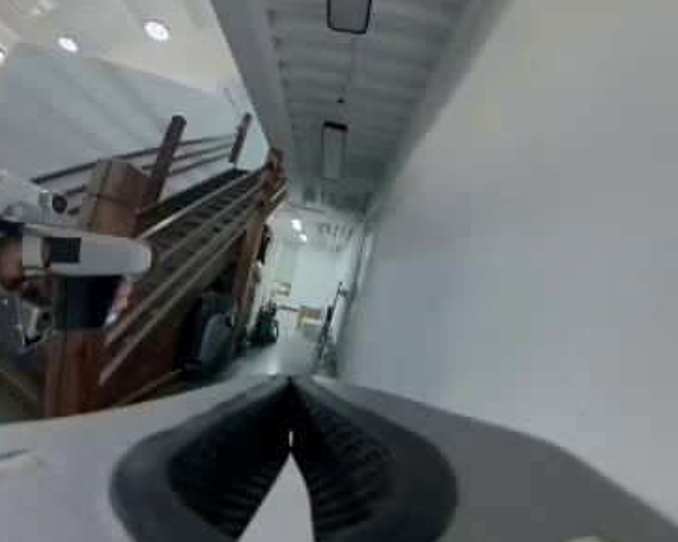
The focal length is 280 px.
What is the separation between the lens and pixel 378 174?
3.806 metres

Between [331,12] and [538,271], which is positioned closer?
[538,271]

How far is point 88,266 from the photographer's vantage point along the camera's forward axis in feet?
0.509

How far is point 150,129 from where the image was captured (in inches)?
105.48

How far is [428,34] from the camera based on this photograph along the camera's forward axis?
141.2 cm

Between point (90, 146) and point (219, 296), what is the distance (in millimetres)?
1936

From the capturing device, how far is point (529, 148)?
25.15 inches

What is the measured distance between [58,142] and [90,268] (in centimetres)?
272.4

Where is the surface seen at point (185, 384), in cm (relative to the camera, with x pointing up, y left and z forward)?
(-98.0, 123.9, 207.9)

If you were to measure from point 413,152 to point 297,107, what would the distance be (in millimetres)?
1317

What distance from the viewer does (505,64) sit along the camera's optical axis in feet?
2.473

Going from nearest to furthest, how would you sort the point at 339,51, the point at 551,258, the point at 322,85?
the point at 551,258 → the point at 339,51 → the point at 322,85

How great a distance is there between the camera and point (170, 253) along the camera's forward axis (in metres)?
1.443

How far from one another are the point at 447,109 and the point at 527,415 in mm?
1431

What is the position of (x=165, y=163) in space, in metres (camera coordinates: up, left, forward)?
(1.390, 2.252, 3.065)

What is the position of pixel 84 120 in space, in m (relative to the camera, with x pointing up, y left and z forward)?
(1.330, 2.261, 1.686)

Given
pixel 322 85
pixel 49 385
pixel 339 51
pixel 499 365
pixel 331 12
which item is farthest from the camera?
pixel 322 85

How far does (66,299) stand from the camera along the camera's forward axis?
0.582 feet

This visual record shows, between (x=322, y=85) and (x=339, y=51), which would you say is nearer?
(x=339, y=51)

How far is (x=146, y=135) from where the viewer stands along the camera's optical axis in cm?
263.6

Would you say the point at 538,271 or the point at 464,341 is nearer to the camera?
the point at 538,271

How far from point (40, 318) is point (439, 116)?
1805 millimetres

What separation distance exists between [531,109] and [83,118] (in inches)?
122.60
